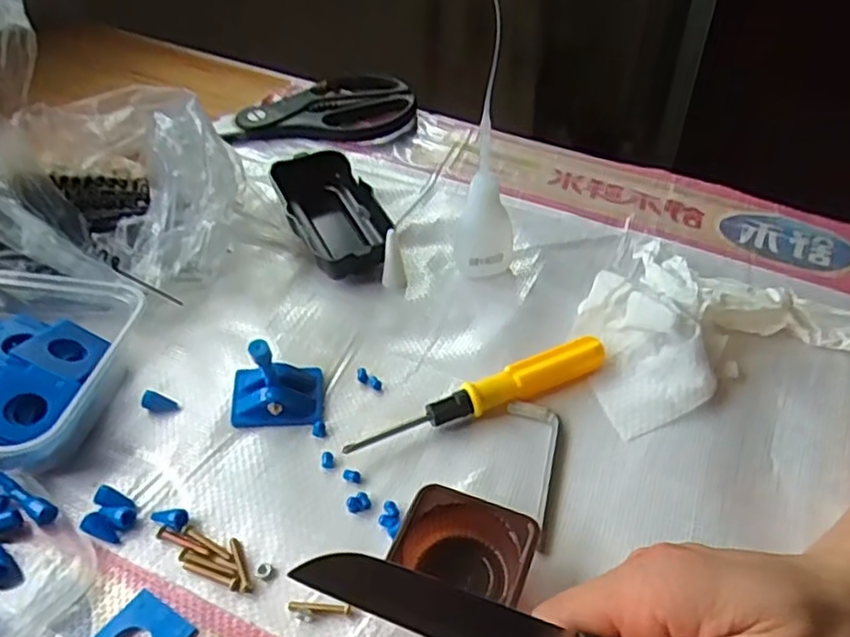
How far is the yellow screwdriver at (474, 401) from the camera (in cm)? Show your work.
Edge pixels: (343, 453), (605, 349)
True size across the view ≈ 14.3 cm
Size in pixels = √((605 - 343)² + (453 - 349)²) = 282 px
Focal length ≈ 680 px
Depth = focal length × true size / size in pixels = 680 × 14.3 / 282 = 34.5 cm
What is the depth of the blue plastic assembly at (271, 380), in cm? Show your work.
Edge pixels: (233, 386), (324, 386)
True size across the view ≈ 4.5 cm
Size in pixels = 324 - 233 = 91 px
Depth = focal length × true size / size in pixels = 680 × 4.5 / 91 = 33.6 cm
